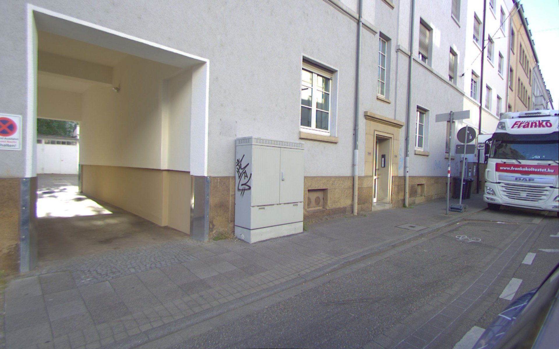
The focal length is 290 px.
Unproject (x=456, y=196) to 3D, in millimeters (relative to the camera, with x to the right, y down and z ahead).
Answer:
(9074, 1236, 14525)

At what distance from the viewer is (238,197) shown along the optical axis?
17.8 ft

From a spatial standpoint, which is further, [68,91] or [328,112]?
[68,91]

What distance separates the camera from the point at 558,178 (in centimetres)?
946

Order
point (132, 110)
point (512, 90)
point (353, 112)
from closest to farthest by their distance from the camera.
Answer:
point (132, 110) → point (353, 112) → point (512, 90)

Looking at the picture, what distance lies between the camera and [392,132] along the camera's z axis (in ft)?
32.5

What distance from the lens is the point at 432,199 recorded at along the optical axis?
41.7 feet

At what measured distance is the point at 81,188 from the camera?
1256 cm

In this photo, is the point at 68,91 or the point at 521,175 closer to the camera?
the point at 521,175

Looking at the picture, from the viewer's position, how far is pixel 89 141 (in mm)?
11422

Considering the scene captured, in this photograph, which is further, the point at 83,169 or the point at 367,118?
the point at 83,169

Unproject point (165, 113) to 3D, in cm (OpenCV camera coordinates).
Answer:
(-238, -119, 623)

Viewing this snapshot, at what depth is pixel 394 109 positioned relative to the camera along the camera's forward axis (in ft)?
33.1

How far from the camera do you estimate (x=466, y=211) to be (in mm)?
9882

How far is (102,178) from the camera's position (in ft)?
33.4

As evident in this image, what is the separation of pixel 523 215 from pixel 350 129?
6.93 meters

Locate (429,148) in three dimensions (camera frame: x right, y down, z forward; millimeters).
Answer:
(6621, -942, 12411)

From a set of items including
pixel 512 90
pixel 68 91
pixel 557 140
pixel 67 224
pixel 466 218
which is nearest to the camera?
pixel 67 224

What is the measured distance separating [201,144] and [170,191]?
1747mm

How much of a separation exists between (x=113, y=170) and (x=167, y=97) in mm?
4389

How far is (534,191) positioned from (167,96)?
12.0 meters

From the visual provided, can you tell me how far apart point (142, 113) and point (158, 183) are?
1813 mm

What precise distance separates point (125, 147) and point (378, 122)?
763cm
